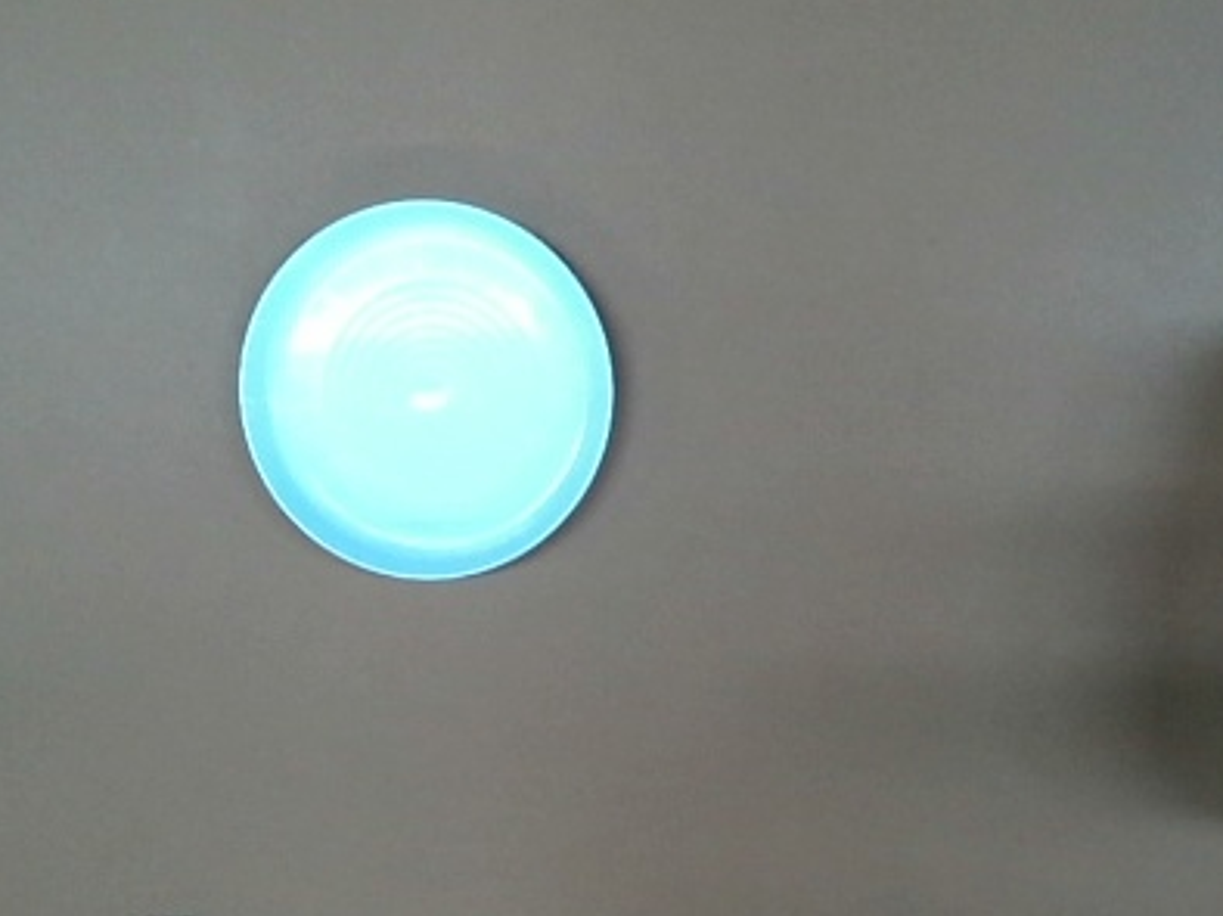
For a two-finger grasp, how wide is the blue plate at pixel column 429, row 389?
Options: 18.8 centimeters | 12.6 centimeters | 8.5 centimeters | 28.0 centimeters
18.8 centimeters
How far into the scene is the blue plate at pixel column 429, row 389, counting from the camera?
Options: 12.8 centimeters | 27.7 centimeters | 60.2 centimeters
60.2 centimeters
